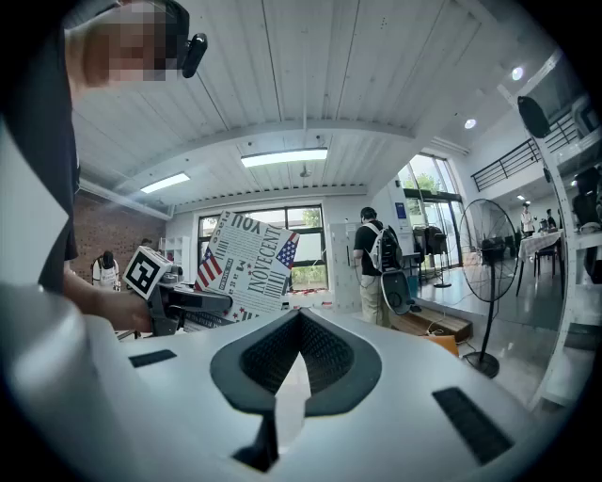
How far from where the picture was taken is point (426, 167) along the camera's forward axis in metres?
3.962

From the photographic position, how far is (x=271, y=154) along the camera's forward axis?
1.750 metres

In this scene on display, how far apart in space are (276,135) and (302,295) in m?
2.786

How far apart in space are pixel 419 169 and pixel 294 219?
15.813ft

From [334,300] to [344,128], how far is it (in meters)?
2.976

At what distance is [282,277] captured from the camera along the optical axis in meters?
0.270

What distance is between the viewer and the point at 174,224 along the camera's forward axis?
11.494 ft

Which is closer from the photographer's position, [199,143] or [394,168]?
[199,143]

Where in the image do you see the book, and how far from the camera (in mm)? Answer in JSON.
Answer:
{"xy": [246, 265], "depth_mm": 257}

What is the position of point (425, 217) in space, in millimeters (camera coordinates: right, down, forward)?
(4013, -691, 3692)

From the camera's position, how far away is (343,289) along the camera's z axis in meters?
2.763

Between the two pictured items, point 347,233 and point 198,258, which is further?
point 198,258

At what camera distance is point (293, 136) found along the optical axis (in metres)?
1.855

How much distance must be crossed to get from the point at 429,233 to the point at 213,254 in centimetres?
443.0

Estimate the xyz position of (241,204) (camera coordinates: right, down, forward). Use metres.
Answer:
(-1.587, -0.930, 3.607)

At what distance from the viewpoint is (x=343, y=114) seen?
1.471m

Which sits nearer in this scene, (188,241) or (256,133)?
(256,133)

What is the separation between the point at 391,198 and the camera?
3493 millimetres
